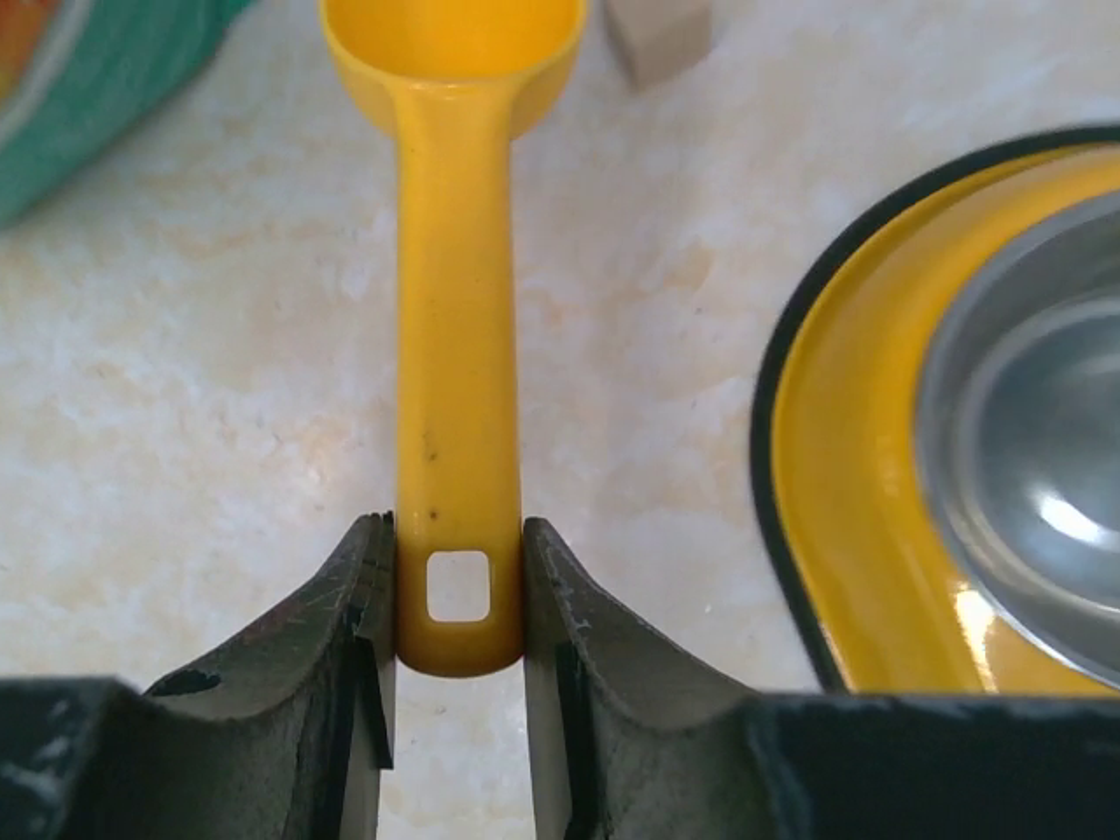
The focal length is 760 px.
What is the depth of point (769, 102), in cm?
28.0
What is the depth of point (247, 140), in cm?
34.1
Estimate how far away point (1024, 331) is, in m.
0.227
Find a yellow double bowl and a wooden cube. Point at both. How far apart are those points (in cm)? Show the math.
Yellow double bowl: at (905, 630), depth ≈ 21.6 cm
Wooden cube: at (664, 34), depth ≈ 26.7 cm
Gap across the image ≈ 20.6 cm
Depth gap = 26.7 - 21.6 = 5.1 cm
Total distance = √(gap across the image² + depth gap²) = √(20.6² + 5.1²) = 21.2 cm
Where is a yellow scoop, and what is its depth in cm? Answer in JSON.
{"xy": [473, 105], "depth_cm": 14.6}
